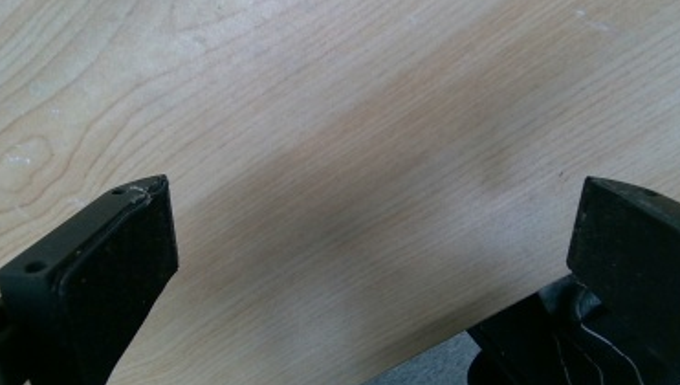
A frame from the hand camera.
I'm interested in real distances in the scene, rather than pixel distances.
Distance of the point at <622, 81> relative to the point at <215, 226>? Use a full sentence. A string stretched from the point at <215, 226> to the point at <622, 81> would measure 12.9 cm.
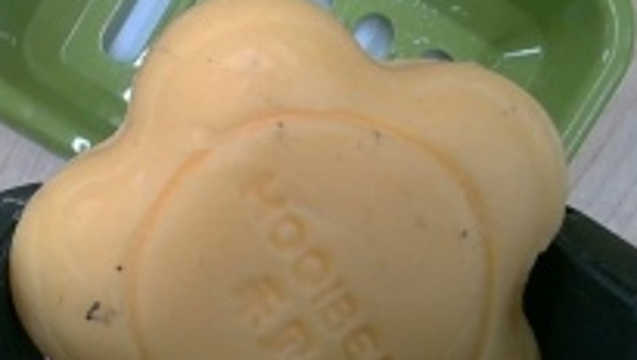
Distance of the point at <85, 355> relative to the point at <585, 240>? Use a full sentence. A string stretched from the point at <585, 240> to the point at <85, 355> would measure 6.3 cm.
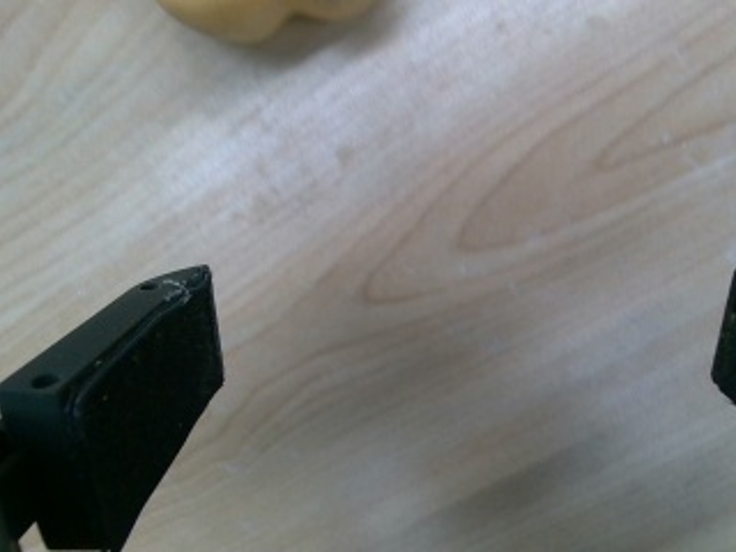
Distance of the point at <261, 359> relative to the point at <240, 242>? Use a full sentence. A string stretched from the point at <240, 242> to the point at <261, 359> would measure 3.3 cm.
